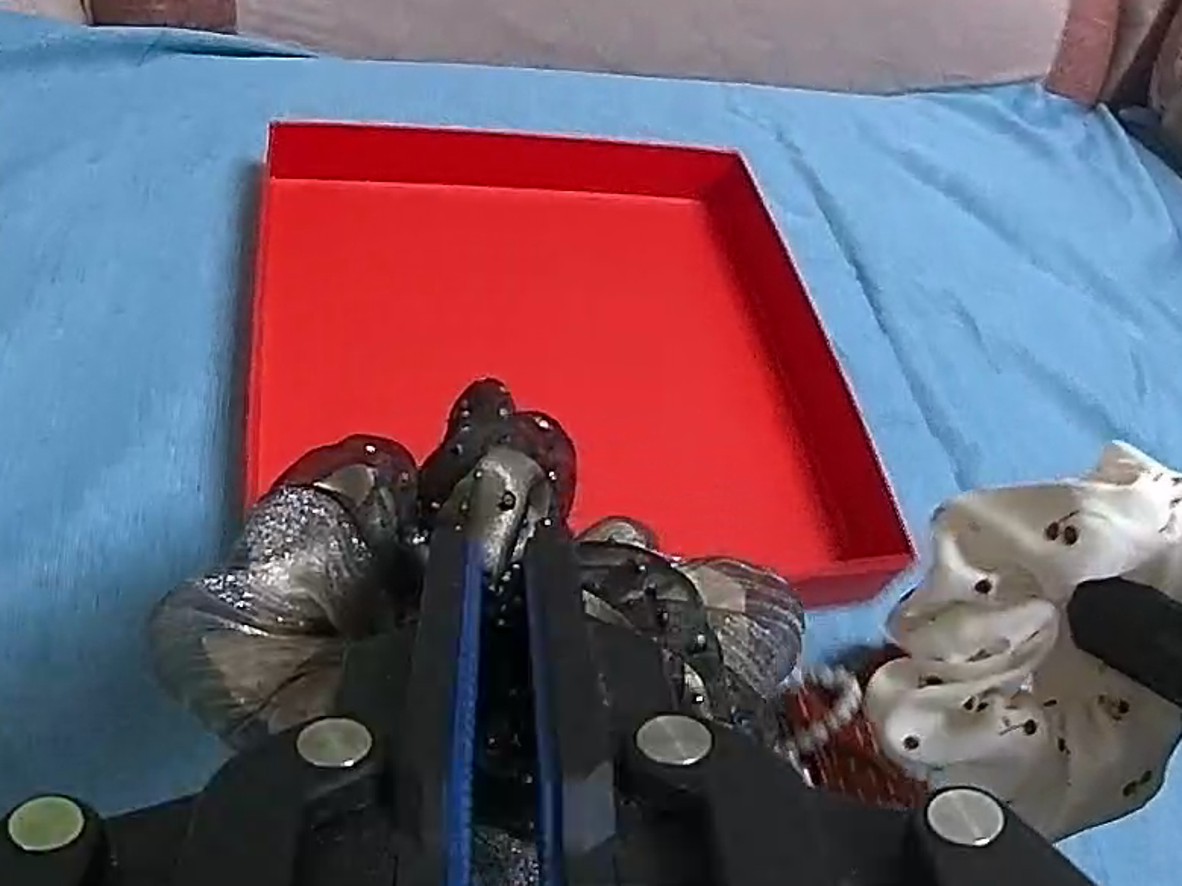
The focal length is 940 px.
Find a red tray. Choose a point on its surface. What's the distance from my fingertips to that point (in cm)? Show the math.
Where the fingertips would meet: pixel (503, 559), depth ~ 13.1 cm
Red tray: pixel (625, 284), depth ~ 42.5 cm
Forward = object depth - fingertip depth = 42.5 - 13.1 = 29.4 cm
Right of the fingertips ~ 5.5 cm
Down from the fingertips ~ -4.9 cm
Distance = sqrt(forward**2 + right**2 + down**2) = sqrt(29.4**2 + 5.5**2 + (-4.9)**2) = 30.3 cm
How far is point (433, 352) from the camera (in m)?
0.376
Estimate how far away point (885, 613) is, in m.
0.329
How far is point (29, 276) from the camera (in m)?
0.362
